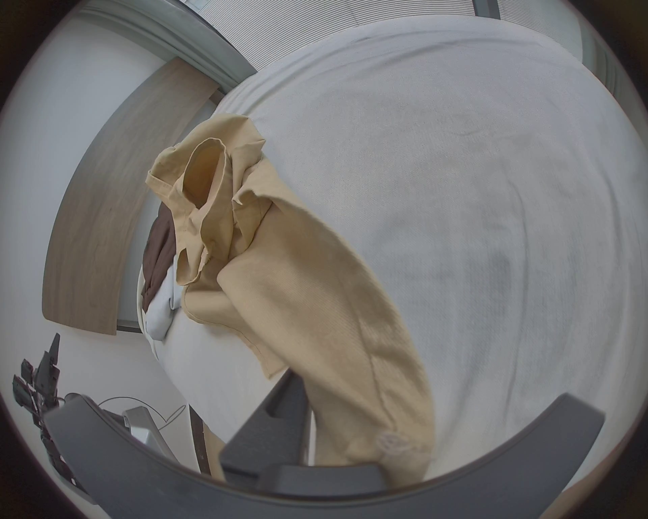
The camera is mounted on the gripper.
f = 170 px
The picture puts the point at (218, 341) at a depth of 8 inches.
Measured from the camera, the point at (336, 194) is 7 inches away.
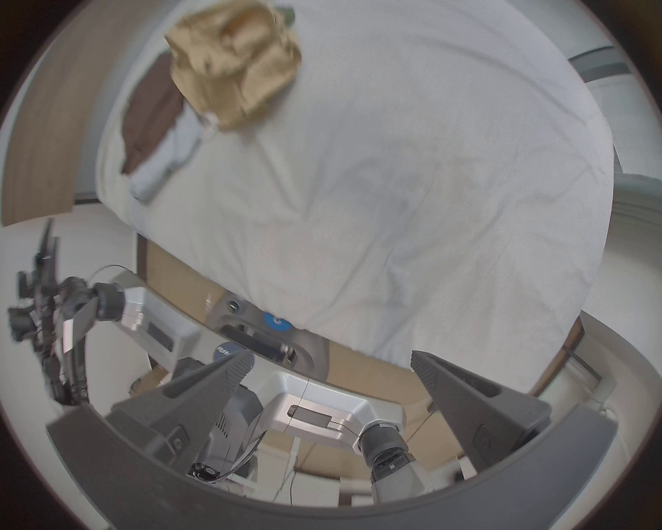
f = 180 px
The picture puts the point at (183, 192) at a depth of 12 inches.
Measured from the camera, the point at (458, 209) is 11 inches away.
